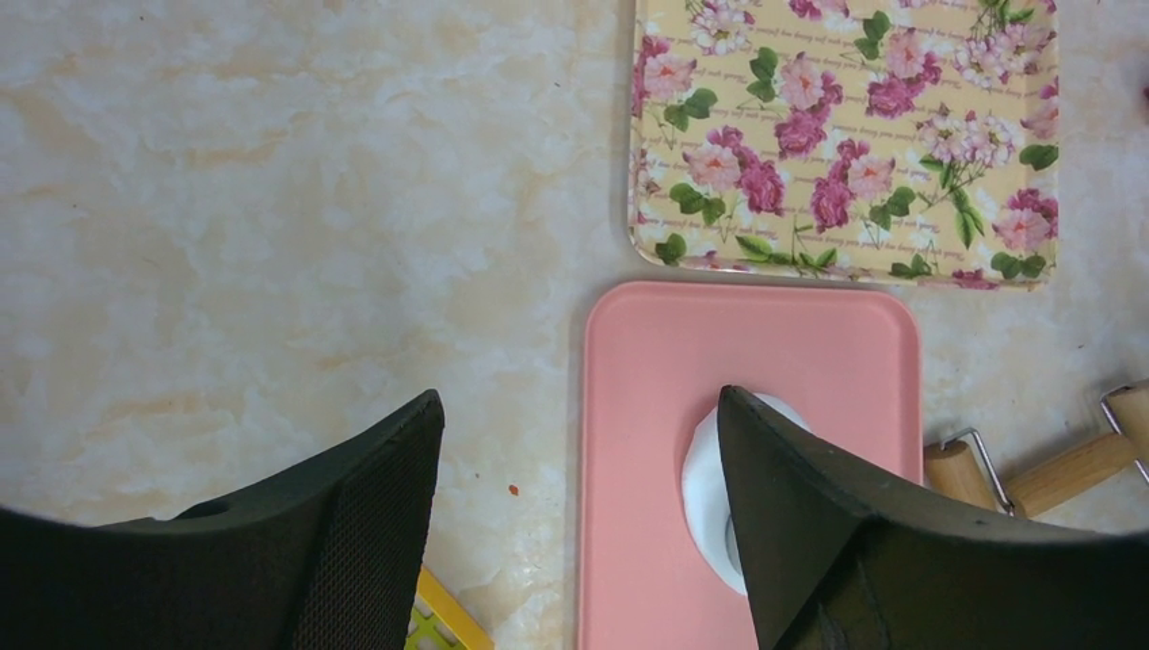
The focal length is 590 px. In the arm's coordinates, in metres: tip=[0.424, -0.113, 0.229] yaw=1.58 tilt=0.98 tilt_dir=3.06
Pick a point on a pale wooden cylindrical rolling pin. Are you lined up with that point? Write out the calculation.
Pale wooden cylindrical rolling pin: at (951, 463)
Spot straight below the gripper: (535, 393)
Gap right in the image ≈ 0.257 m
Gap up in the image ≈ -0.042 m
Image right, in the arm's axes = (cos(yaw), sin(yaw)) = (cos(1.58), sin(1.58)) = (-0.009, 1.000)
Image up, in the arm's axes = (-sin(yaw), cos(yaw)) = (-1.000, -0.009)
Move = gap right · image right + gap up · image up = 0.257 · (-0.009, 1.000) + (-0.042) · (-1.000, -0.009) = (0.040, 0.257) m
Target = tip + move = (0.424, -0.113) + (0.040, 0.257) = (0.464, 0.144) m
Length of the move = √(0.040² + 0.257²) = 0.260 m
Lined up (within 0.02 m)? 0.260 ≥ 0.02, so no
